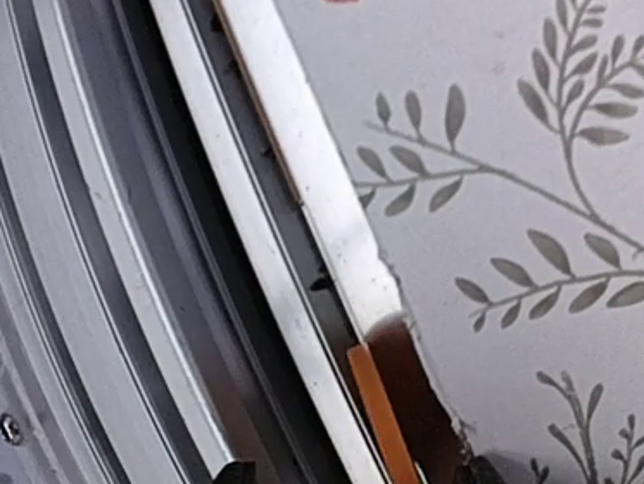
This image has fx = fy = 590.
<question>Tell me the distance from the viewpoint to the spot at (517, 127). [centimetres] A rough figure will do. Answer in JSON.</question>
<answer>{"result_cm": 8}</answer>
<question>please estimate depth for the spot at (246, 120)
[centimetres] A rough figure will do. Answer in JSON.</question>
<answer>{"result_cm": 13}</answer>
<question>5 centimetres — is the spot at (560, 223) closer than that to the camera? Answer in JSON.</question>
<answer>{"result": false}</answer>
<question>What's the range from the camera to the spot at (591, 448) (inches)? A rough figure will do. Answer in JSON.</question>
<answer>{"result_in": 3}</answer>
